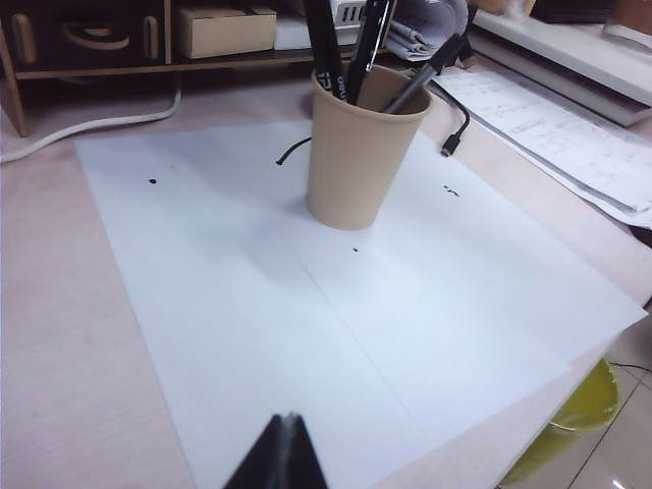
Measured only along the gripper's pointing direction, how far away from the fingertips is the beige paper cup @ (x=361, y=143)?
The beige paper cup @ (x=361, y=143): 19.9 cm.
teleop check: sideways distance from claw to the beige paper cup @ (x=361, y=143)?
That's 2.3 cm right.
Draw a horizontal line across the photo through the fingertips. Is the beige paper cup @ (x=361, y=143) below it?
No.
